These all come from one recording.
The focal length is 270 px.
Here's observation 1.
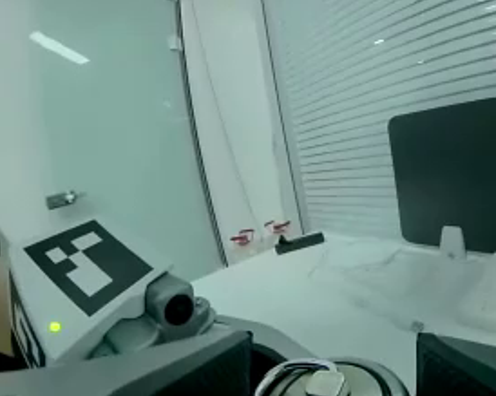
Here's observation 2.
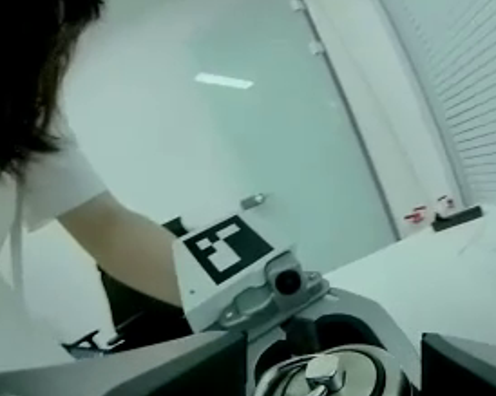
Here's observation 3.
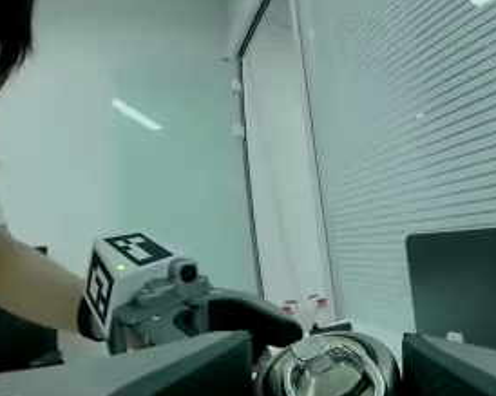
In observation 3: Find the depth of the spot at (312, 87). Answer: 3.0 ft
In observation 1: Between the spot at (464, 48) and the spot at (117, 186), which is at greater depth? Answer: the spot at (117, 186)
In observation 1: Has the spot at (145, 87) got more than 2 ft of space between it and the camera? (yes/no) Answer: yes
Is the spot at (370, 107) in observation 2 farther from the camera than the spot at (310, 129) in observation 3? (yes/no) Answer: yes
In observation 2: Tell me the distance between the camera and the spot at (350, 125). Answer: 5.0 ft
